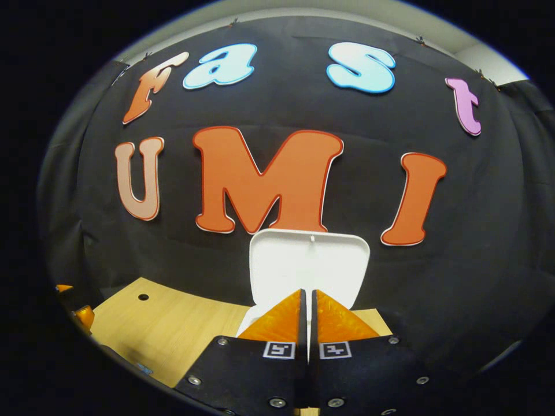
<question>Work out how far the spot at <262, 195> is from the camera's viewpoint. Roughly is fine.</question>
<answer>44 cm</answer>
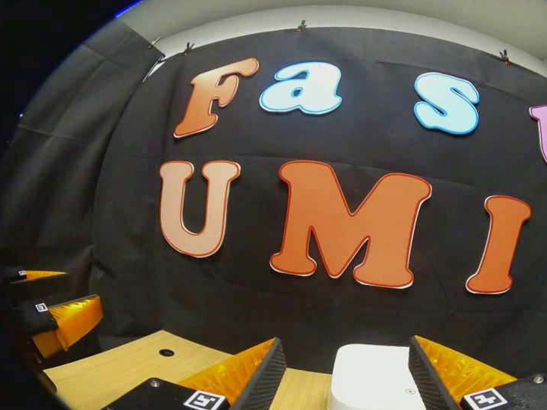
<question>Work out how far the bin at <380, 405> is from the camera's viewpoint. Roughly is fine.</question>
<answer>16 cm</answer>
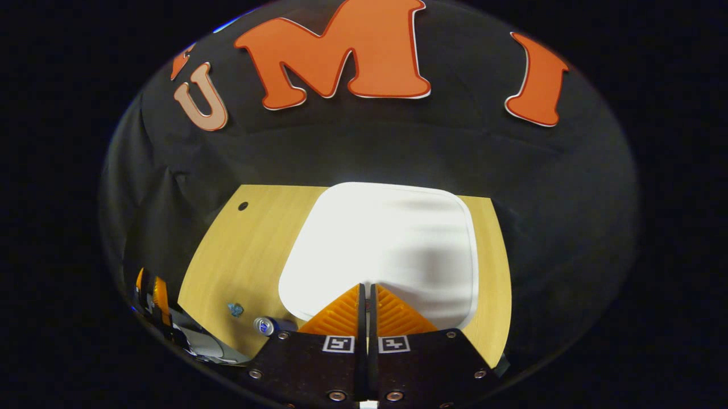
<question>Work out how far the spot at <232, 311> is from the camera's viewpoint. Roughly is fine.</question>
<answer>34 cm</answer>
